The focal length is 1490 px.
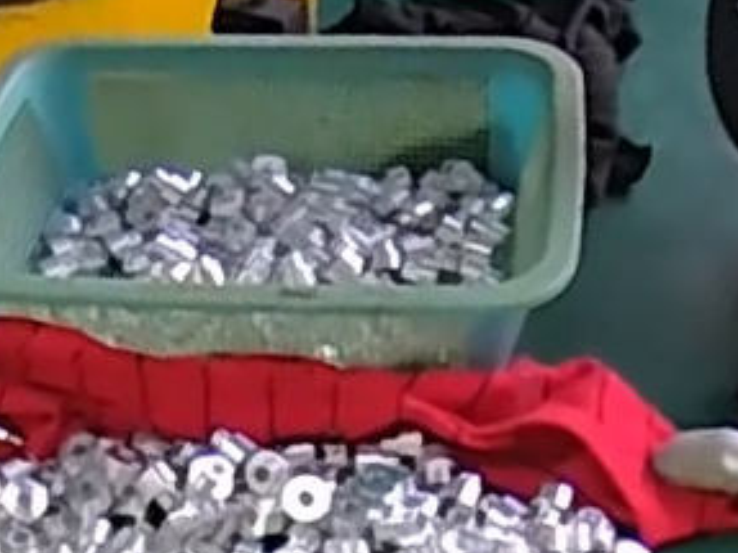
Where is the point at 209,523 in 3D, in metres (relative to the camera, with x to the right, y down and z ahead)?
(-0.059, 0.091, 0.547)

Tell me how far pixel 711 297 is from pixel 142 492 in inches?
11.34

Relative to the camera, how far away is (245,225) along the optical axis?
0.68 metres

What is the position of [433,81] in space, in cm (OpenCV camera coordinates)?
(3.0, -9.1, 70.9)

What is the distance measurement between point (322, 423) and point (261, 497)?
0.04 meters

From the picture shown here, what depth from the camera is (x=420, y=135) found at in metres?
0.71

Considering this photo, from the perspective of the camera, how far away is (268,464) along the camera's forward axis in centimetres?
55.8

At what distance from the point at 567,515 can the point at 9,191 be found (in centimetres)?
30.1

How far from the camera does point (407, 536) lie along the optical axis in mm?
536

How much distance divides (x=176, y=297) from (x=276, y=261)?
71 millimetres

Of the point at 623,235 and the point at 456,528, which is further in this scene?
the point at 623,235

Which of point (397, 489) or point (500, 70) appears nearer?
point (397, 489)

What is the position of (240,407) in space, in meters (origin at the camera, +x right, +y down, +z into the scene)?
(-0.050, 0.051, 0.576)

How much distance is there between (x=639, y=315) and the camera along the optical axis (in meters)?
0.70

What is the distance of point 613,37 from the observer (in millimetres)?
793

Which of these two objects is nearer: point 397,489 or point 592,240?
point 397,489

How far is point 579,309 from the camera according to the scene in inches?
27.91

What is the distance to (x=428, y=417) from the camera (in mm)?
572

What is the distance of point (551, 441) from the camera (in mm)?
577

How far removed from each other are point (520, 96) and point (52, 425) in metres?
0.27

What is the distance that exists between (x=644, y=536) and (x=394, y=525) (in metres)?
0.09
